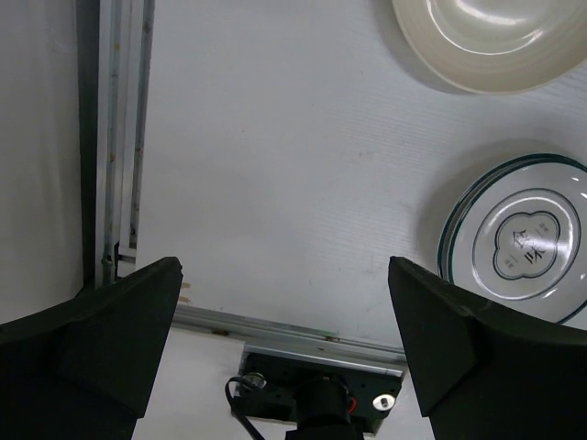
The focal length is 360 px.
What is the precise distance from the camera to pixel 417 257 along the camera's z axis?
1.249ft

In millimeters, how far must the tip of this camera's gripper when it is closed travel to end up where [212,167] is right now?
214

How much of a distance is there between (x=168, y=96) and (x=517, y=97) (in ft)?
1.011

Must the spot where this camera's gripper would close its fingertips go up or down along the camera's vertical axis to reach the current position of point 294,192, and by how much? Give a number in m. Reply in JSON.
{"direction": "up", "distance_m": 0.048}

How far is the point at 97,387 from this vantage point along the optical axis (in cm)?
8.8

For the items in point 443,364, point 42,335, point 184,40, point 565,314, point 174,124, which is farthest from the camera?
point 565,314

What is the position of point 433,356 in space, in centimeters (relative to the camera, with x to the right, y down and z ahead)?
(3.8, 3.7, 9.9)

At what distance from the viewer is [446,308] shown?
9.0 cm

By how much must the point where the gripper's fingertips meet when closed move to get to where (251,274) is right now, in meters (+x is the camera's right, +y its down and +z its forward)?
(-0.042, 0.037, 0.238)

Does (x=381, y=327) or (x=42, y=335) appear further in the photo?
(x=381, y=327)

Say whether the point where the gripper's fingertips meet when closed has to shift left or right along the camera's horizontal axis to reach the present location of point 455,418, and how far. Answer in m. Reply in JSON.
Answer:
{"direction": "right", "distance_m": 0.045}

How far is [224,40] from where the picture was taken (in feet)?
0.964

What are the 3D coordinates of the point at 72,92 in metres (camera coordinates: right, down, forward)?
(-0.219, -0.131, 0.348)

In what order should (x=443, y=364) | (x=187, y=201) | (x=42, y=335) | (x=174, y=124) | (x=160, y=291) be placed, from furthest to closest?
1. (x=187, y=201)
2. (x=174, y=124)
3. (x=160, y=291)
4. (x=443, y=364)
5. (x=42, y=335)

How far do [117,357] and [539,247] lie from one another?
40.7 cm

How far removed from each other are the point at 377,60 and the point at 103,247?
0.346 meters

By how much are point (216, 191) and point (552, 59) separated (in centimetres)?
31.0

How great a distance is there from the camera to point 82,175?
389mm

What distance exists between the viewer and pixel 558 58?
289 millimetres

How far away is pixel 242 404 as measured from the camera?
46.3 cm

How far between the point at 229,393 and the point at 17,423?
401mm

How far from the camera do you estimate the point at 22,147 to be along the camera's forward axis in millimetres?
312

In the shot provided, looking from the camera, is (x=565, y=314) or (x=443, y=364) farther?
(x=565, y=314)

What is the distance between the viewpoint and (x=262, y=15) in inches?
11.27

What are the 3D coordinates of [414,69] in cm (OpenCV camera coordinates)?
(10.1, -13.3, 30.4)

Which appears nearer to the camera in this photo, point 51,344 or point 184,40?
point 51,344

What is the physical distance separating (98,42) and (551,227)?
1.583 feet
